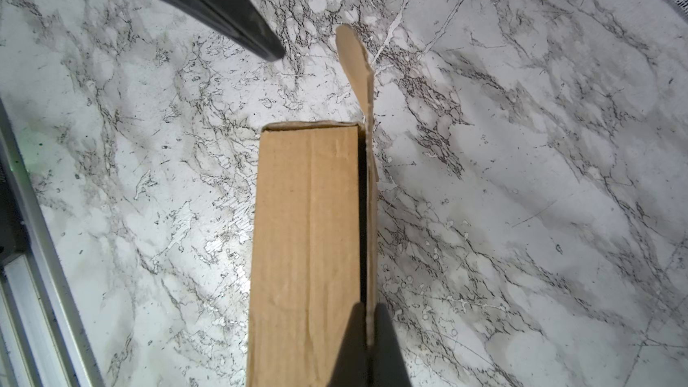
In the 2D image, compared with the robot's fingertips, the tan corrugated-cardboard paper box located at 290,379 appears lower.
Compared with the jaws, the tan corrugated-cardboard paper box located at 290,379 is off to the left.
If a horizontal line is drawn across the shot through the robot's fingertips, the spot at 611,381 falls below it.
